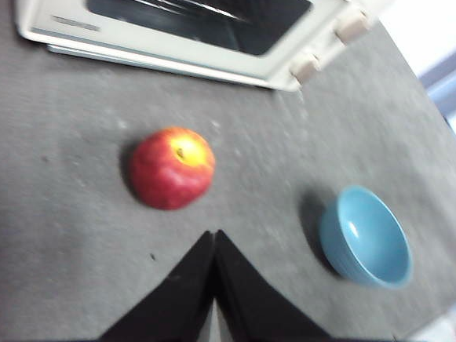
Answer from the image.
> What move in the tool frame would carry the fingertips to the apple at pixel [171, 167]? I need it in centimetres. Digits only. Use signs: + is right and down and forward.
(-3.7, +4.3, +16.7)
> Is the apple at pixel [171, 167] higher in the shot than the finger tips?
Yes
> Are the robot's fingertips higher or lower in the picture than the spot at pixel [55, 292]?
Higher
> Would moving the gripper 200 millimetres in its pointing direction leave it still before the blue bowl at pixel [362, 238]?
Yes
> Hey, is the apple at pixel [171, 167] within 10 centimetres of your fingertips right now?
No
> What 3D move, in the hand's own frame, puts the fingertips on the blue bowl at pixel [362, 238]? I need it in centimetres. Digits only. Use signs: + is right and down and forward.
(+19.5, +19.9, +30.1)
